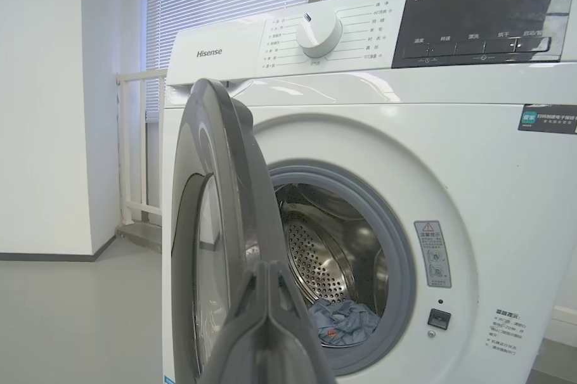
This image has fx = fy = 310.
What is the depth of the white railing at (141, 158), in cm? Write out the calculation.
Real span ≈ 69.4 cm
Opposite edges: (141, 72), (141, 211)
Apparent span = 211 - 72 = 139 px
Distance = focal length × real span / apparent span = 310 × 69.4 / 139 = 154.8 cm
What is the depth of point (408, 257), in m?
0.367
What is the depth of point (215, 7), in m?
1.402
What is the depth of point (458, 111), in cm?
31.3
